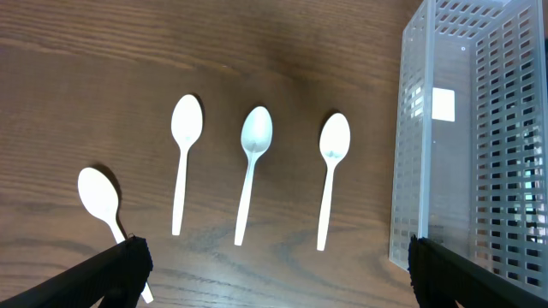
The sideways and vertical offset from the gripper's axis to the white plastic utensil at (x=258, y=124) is 2 cm left and 4 cm down.
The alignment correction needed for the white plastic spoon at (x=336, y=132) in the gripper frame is 7 cm right and 6 cm down.
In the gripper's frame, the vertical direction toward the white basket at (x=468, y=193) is down.
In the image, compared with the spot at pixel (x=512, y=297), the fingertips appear higher.
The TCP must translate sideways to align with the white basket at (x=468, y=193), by 25 cm right.
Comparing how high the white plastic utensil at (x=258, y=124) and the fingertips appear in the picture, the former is higher.
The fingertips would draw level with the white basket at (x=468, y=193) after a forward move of 23 cm.
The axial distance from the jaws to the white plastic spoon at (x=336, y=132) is 25 cm.
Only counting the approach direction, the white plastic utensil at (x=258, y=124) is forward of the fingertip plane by 25 cm.
